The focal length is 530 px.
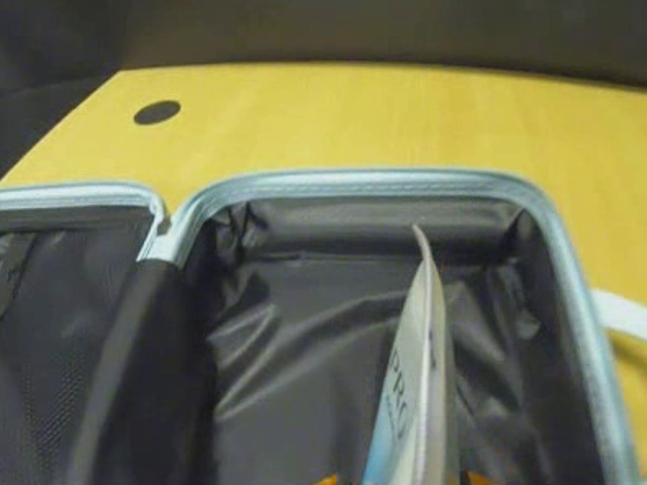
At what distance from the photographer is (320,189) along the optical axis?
0.319m

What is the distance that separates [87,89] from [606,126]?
66.3 centimetres

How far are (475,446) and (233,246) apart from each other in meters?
0.203

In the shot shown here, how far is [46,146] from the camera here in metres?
0.548

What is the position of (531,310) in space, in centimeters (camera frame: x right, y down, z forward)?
(12.1, 4.5, 28.6)

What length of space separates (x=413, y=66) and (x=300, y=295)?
1.301ft

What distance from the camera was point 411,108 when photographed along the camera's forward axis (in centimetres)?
51.6

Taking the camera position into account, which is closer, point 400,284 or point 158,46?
point 400,284

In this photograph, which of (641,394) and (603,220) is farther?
(603,220)

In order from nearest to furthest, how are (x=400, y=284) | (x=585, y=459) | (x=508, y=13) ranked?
(x=585, y=459), (x=400, y=284), (x=508, y=13)

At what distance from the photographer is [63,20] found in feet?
1.891

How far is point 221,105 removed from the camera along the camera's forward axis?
0.558m

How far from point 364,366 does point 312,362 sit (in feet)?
0.099

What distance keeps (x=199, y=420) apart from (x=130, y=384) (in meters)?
0.058

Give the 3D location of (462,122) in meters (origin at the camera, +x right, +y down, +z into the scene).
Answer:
(0.134, -0.137, 0.492)

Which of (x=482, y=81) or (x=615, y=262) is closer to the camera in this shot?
(x=615, y=262)

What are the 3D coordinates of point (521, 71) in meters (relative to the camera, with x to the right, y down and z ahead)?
(0.225, -0.233, 0.555)

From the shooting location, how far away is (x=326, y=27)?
1.819 feet

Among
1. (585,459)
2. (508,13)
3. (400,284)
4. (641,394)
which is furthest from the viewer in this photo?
(508,13)

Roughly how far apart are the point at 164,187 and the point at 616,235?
1.259 ft

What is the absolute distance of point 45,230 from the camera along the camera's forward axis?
35.1 centimetres

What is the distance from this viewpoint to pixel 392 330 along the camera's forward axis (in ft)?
0.992

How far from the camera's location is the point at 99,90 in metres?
0.636
